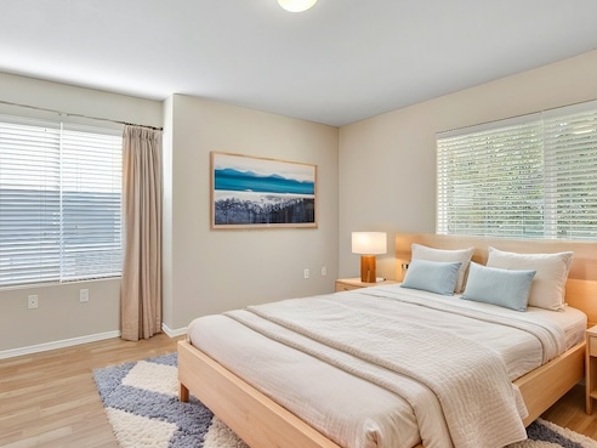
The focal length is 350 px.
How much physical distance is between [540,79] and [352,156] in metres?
2.20

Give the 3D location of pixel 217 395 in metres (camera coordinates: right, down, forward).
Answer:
(-0.48, 0.99, 2.01)

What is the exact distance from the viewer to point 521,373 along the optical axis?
2114 mm

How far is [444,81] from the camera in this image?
11.5ft

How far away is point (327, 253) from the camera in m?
5.10

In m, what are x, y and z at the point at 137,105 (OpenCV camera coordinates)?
(-1.79, -1.32, 3.71)

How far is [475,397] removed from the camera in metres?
1.69

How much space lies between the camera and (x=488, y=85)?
3573mm

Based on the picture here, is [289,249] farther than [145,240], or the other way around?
[289,249]

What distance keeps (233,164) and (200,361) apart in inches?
97.3

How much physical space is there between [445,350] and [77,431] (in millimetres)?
2215

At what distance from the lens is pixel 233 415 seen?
1.89 metres

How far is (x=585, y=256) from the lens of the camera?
297cm

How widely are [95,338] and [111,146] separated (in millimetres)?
2031

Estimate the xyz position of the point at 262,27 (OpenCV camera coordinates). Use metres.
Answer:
(-0.26, -1.36, 2.39)

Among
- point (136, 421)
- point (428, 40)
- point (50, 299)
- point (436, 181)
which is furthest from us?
point (436, 181)

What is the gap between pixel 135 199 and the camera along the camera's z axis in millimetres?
3605

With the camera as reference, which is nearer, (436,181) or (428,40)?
(428,40)

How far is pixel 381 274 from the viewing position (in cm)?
451

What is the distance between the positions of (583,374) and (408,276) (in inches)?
54.5

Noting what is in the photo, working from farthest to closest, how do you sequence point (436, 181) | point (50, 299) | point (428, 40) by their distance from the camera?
point (436, 181), point (50, 299), point (428, 40)

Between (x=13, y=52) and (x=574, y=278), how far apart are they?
4.81 m

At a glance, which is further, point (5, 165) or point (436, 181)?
point (436, 181)
